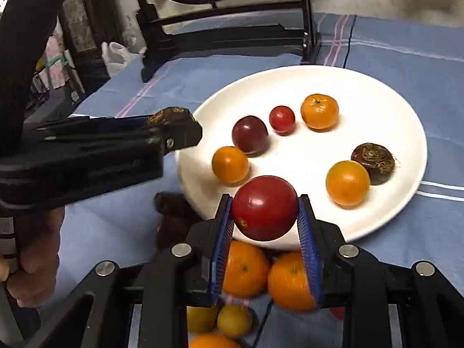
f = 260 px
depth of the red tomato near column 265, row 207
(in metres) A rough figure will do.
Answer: 0.11m
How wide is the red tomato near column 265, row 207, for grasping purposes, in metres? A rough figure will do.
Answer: 0.03m
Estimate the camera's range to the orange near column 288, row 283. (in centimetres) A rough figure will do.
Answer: 15cm
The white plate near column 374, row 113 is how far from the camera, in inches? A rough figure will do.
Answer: 11in
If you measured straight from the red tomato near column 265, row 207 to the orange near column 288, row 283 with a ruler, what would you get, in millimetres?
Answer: 77mm
